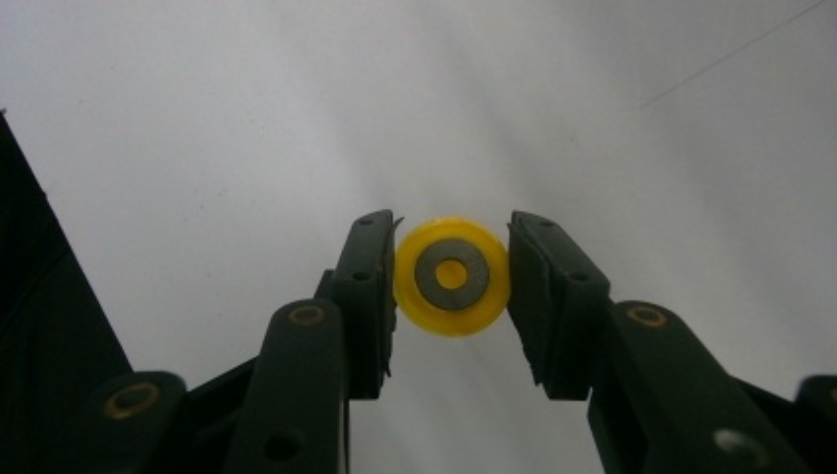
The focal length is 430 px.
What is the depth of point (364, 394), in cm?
7.6
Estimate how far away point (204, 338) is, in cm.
15.7
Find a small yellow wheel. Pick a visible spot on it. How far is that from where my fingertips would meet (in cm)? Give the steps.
Where the fingertips would meet: pixel (451, 261), depth ≈ 11.2 cm
Small yellow wheel: pixel (451, 291), depth ≈ 8.7 cm
Forward = object depth − fingertip depth = 8.7 − 11.2 = -2.5 cm
Right of the fingertips ≈ -0.2 cm
Down from the fingertips ≈ 0.5 cm
Total distance = √(forward² + right² + down²) = √((-2.5)² + (-0.2)² + 0.5²) = 2.6 cm
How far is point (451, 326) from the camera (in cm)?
8.8
